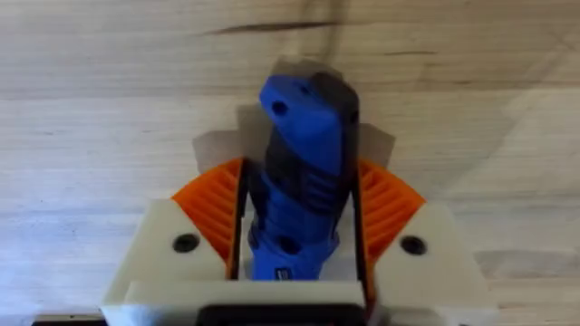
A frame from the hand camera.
The actual distance between pixel column 93, row 287 and pixel column 404, row 55 is close to 29.9 centimeters.
The extra depth of pixel column 261, row 218 over pixel column 404, row 55 is 2.8 centimeters.
In the depth comparison of pixel column 66, row 207 and pixel column 71, row 28, the closer one is pixel column 71, row 28.
The scene depth at pixel column 26, row 14 is 15.2 centimeters.
